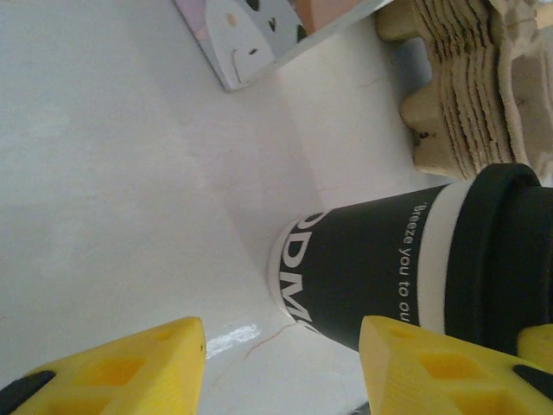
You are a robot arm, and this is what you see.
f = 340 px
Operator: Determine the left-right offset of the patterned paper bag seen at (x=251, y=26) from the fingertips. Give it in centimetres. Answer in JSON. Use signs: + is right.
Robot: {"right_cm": -1.3}
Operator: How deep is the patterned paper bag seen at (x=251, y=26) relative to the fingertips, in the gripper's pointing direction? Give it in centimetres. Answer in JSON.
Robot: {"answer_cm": 9.1}
